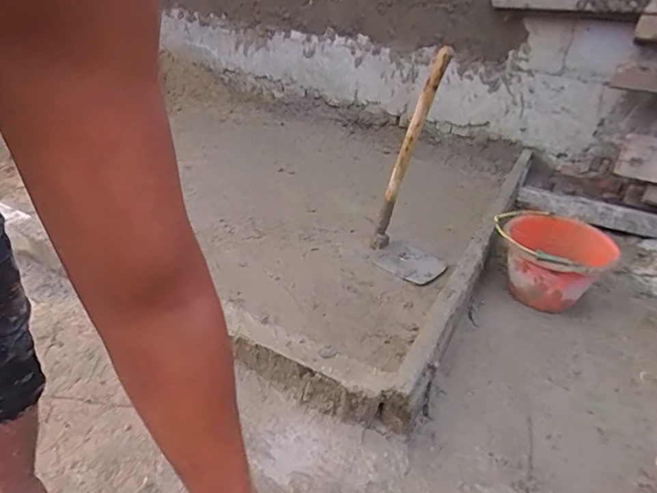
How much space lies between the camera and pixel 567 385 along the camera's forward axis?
107.3cm

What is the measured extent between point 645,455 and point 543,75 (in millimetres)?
1807

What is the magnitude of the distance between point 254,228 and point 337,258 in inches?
13.55

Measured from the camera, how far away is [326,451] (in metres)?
0.847

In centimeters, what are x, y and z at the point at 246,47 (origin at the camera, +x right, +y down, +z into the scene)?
(-49.1, -119.7, 270.1)

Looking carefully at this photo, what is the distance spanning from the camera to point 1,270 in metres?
0.496

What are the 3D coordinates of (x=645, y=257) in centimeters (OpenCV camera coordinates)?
(114.8, 3.8, 162.9)

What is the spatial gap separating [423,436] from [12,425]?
2.279 feet

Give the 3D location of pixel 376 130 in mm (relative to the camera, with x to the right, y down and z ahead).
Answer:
(261, -632, 2439)

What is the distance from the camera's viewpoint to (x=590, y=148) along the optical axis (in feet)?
7.192

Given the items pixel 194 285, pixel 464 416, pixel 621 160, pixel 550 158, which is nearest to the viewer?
pixel 194 285

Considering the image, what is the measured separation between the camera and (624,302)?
136.2 cm

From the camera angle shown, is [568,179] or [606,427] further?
[568,179]

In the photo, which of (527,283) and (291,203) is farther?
(291,203)

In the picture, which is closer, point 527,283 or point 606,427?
point 606,427

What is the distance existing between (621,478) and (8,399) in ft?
3.505

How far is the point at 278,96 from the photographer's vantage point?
2.661 meters

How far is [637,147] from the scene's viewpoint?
1.793 m

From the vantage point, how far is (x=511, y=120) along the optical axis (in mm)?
2331

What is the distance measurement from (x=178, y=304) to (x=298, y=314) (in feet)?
2.931

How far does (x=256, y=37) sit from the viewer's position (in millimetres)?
2648

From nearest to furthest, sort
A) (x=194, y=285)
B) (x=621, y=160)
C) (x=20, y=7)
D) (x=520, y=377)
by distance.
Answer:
(x=20, y=7)
(x=194, y=285)
(x=520, y=377)
(x=621, y=160)

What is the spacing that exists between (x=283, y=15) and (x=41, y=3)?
102.61 inches
